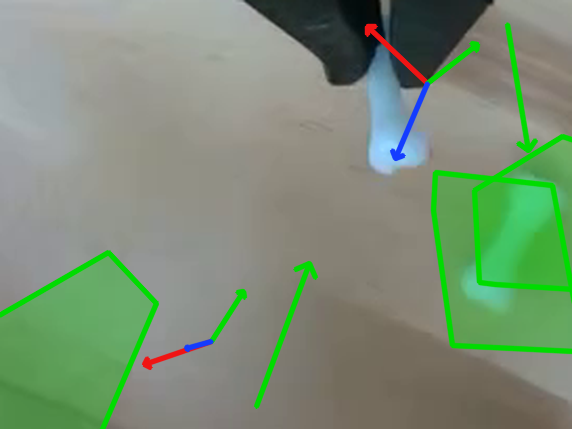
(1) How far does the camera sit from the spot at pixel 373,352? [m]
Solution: The depth of the spot at pixel 373,352 is 0.12 m.
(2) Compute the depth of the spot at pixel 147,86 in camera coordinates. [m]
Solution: From the lens, the spot at pixel 147,86 is about 0.14 m away.
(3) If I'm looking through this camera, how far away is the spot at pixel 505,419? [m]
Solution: Seen from the camera, the spot at pixel 505,419 lies at a depth of 0.12 m.
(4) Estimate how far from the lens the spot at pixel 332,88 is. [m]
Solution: From where the picture was taken, the spot at pixel 332,88 is about 0.13 m away.
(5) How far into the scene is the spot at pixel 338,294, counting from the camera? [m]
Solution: In camera coordinates, the spot at pixel 338,294 has a depth of 0.12 m.
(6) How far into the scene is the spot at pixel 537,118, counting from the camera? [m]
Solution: The picture puts the spot at pixel 537,118 at a depth of 0.12 m.
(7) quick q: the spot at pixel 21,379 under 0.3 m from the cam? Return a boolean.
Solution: True
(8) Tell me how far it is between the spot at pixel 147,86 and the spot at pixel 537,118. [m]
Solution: Measured in 3D, the distance from the spot at pixel 147,86 to the spot at pixel 537,118 is 0.07 m.
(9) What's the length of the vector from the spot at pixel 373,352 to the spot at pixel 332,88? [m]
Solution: The estimated distance from the spot at pixel 332,88 to the spot at pixel 373,352 is 0.05 m.
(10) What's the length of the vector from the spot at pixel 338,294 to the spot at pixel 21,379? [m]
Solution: The 3D distance between the spot at pixel 338,294 and the spot at pixel 21,379 comes to 0.06 m.
